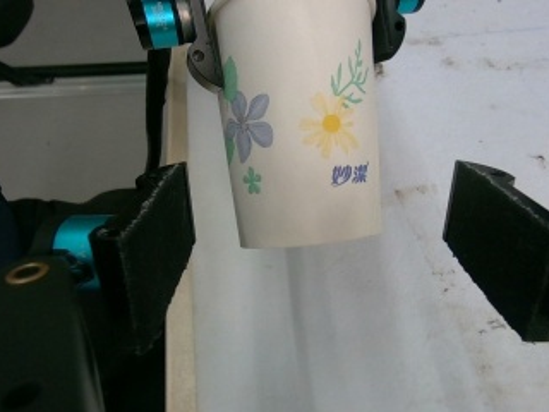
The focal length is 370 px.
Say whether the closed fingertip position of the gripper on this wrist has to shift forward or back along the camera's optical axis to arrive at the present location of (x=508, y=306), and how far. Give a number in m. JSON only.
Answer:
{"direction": "back", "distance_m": 0.036}

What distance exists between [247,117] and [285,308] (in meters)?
0.125

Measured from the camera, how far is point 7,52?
4.486 feet

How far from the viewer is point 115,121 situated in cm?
115.9

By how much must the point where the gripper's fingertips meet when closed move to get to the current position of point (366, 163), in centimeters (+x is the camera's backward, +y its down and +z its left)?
(-1.0, -2.0, -1.7)

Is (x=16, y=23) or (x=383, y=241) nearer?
(x=383, y=241)

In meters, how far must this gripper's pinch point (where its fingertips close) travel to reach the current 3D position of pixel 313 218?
0.005

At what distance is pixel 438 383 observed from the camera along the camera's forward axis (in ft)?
0.599

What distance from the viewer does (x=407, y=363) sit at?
18.9cm

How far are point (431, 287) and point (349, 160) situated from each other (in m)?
0.131

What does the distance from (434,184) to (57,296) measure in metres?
0.246

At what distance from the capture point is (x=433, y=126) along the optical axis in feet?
0.956

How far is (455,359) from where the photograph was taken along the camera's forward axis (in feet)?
0.620

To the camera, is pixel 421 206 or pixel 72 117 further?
pixel 72 117

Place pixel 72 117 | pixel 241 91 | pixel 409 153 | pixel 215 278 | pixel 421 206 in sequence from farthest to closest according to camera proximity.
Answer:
pixel 72 117
pixel 409 153
pixel 421 206
pixel 215 278
pixel 241 91

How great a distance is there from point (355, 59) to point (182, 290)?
0.158m

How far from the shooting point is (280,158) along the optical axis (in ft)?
0.379

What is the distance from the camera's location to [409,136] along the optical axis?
0.935 ft

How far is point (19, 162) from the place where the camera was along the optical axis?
1062 mm

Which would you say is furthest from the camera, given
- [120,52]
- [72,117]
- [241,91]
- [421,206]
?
[120,52]

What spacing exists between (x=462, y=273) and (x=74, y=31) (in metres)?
1.676

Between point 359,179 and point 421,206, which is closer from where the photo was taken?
point 359,179

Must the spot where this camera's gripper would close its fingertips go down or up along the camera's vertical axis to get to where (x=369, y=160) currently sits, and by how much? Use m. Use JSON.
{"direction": "up", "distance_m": 0.022}

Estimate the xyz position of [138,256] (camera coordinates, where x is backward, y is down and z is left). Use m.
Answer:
(-0.077, 0.010, 0.028)

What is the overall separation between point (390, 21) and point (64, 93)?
4.424ft

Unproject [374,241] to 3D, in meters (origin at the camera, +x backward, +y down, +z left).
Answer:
(-0.231, 0.022, -0.063)

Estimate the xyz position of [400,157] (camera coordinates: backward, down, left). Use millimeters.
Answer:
(-273, -36, -94)
